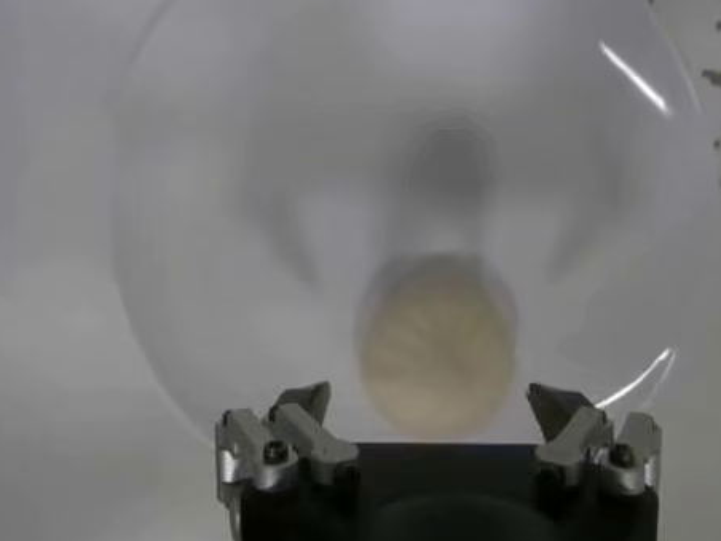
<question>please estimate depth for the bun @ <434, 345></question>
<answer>0.288 m</answer>
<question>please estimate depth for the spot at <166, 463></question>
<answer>0.293 m</answer>
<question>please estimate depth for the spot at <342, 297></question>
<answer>0.286 m</answer>
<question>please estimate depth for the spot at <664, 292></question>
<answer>0.279 m</answer>
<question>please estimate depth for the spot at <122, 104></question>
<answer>0.282 m</answer>
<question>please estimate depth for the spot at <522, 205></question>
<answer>0.284 m</answer>
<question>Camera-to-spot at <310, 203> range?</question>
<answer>0.282 m</answer>
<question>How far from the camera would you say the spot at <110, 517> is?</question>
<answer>0.294 m</answer>
